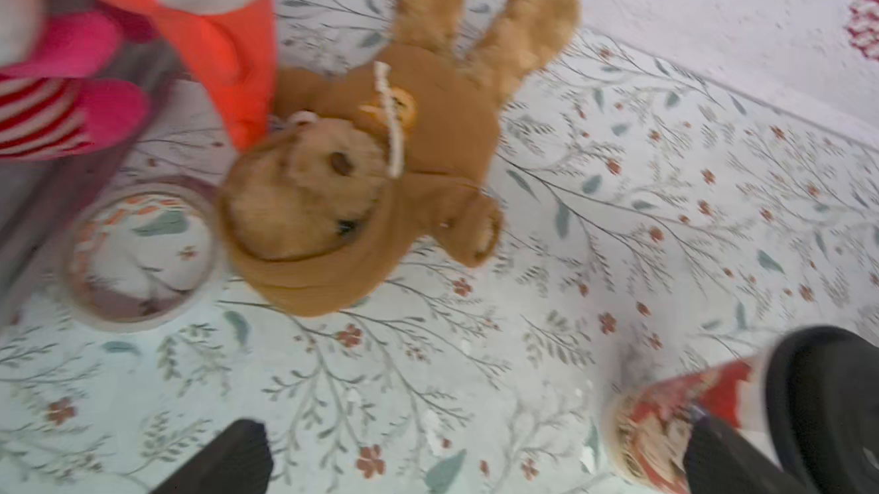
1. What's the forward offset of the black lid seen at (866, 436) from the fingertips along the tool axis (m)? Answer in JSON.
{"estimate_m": 0.060}
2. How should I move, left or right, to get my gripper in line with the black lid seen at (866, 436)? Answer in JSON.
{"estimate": "right"}
